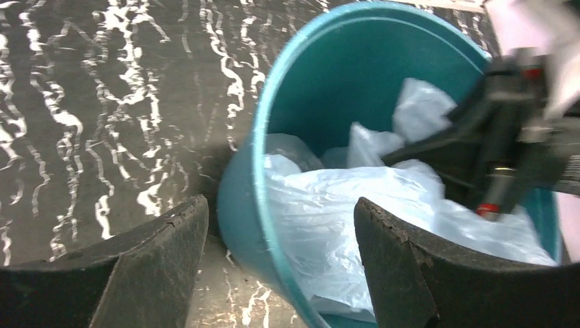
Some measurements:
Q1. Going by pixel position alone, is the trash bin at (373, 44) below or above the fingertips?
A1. Above.

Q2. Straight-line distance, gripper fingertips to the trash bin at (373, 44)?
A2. About 15.9cm.

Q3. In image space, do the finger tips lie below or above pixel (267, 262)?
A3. Above.

